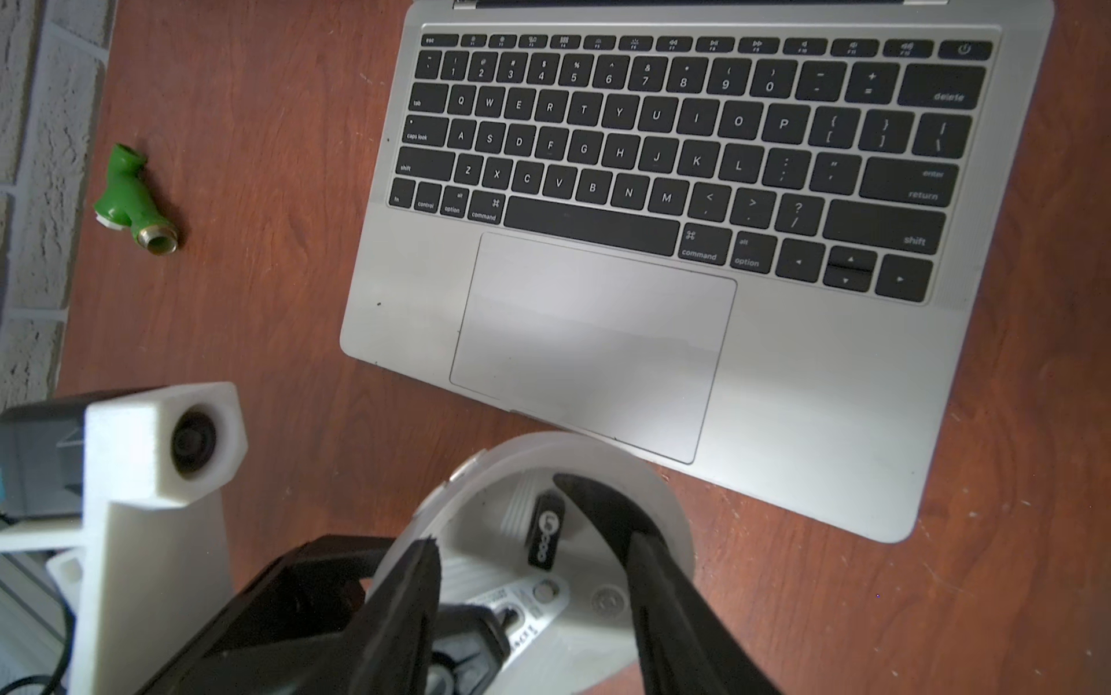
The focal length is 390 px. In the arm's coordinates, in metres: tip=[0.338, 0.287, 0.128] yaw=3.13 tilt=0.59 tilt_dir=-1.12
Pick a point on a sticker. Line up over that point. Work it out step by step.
Sticker: pixel (522, 607)
Going straight down, the gripper lands at: (541, 557)
Offset right in the image ≈ -0.006 m
Offset up in the image ≈ -0.014 m
Image right, in the arm's axes = (cos(yaw), sin(yaw)) = (cos(3.13), sin(3.13)) = (-1.000, 0.012)
Image up, in the arm's axes = (-sin(yaw), cos(yaw)) = (-0.012, -1.000)
Move = offset right × image right + offset up × image up = -0.006 × (-1.000, 0.012) + (-0.014) × (-0.012, -1.000) = (0.006, 0.014) m
Target = tip + move = (0.338, 0.287) + (0.006, 0.014) = (0.344, 0.301) m
Length of the move = √(0.006² + 0.014²) = 0.015 m
Lined up already (within 0.02 m)? 0.015 < 0.02, so yes
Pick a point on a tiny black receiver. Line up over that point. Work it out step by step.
Tiny black receiver: pixel (547, 530)
Going straight down, the gripper lands at: (541, 557)
Offset right in the image ≈ 0.001 m
Offset up in the image ≈ 0.006 m
Image right, in the arm's axes = (cos(yaw), sin(yaw)) = (cos(3.13), sin(3.13)) = (-1.000, 0.012)
Image up, in the arm's axes = (-sin(yaw), cos(yaw)) = (-0.012, -1.000)
Move = offset right × image right + offset up × image up = 0.001 × (-1.000, 0.012) + 0.006 × (-0.012, -1.000) = (-0.001, -0.006) m
Target = tip + move = (0.338, 0.287) + (-0.001, -0.006) = (0.337, 0.281) m
Length of the move = √((-0.001)² + (-0.006)²) = 0.006 m
Lined up already (within 0.02 m)? 0.006 < 0.02, so yes
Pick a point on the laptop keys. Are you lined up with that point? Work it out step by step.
Laptop keys: pixel (661, 151)
Going straight down, the gripper lands at: (541, 557)
Offset right in the image ≈ 0.032 m
Offset up in the image ≈ 0.145 m
Image right, in the arm's axes = (cos(yaw), sin(yaw)) = (cos(3.13), sin(3.13)) = (-1.000, 0.012)
Image up, in the arm's axes = (-sin(yaw), cos(yaw)) = (-0.012, -1.000)
Move = offset right × image right + offset up × image up = 0.032 × (-1.000, 0.012) + 0.145 × (-0.012, -1.000) = (-0.034, -0.145) m
Target = tip + move = (0.338, 0.287) + (-0.034, -0.145) = (0.304, 0.142) m
Length of the move = √((-0.034)² + (-0.145)²) = 0.149 m
Lined up (within 0.02 m)? 0.149 ≥ 0.02, so no
